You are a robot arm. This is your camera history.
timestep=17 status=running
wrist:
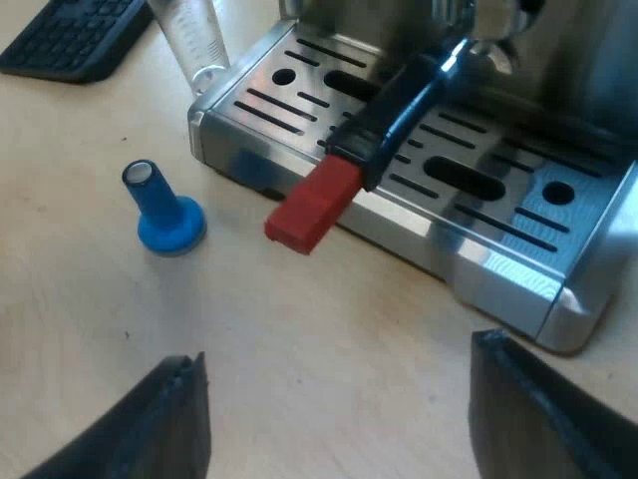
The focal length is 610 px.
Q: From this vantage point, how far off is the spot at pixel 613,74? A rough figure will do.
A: 36 centimetres.
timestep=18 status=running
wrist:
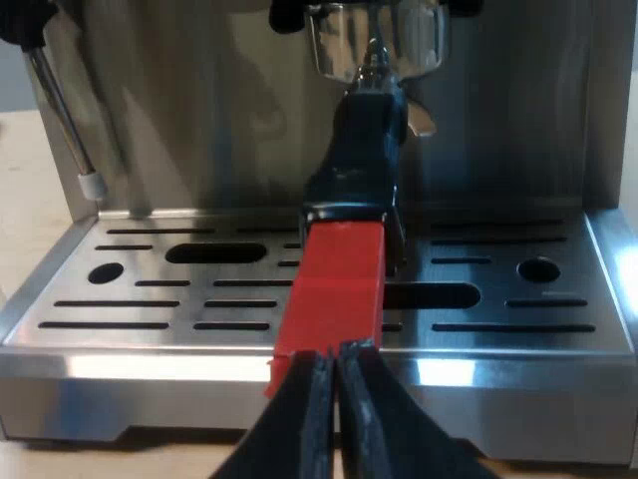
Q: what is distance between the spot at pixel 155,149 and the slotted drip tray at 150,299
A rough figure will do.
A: 9 centimetres.
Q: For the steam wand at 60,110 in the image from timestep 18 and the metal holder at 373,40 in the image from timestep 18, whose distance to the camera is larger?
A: The steam wand.
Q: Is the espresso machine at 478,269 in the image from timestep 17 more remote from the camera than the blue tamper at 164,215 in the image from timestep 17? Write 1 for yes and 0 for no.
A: 0
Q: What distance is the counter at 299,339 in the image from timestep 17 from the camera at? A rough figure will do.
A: 41 centimetres.
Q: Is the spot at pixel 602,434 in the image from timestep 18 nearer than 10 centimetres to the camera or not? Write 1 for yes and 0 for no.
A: 0
